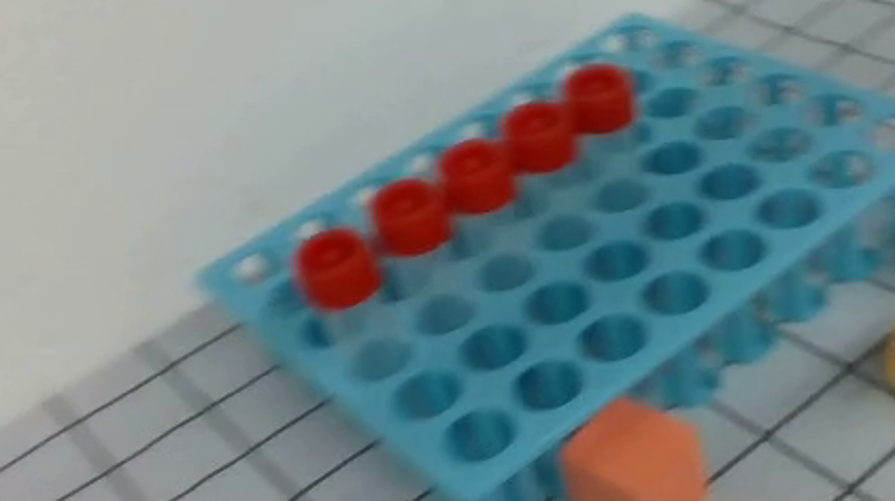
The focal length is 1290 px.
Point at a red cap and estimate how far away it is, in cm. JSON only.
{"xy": [334, 262], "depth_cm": 44.4}
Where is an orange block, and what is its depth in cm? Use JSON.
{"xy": [632, 463], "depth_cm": 43.1}
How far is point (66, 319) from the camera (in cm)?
57.4
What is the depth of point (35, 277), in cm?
55.7
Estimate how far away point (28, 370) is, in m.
0.57
